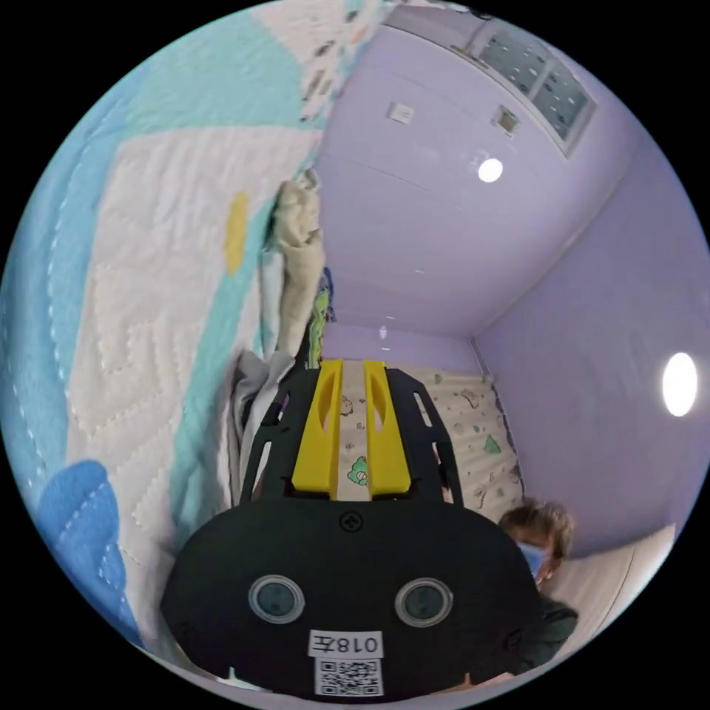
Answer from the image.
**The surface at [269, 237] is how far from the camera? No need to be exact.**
approx. 25 cm

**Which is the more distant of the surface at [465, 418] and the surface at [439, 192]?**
the surface at [465, 418]

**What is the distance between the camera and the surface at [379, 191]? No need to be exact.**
approx. 103 cm

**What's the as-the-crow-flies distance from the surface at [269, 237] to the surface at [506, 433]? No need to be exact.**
approx. 268 cm

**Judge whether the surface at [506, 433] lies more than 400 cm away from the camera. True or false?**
false

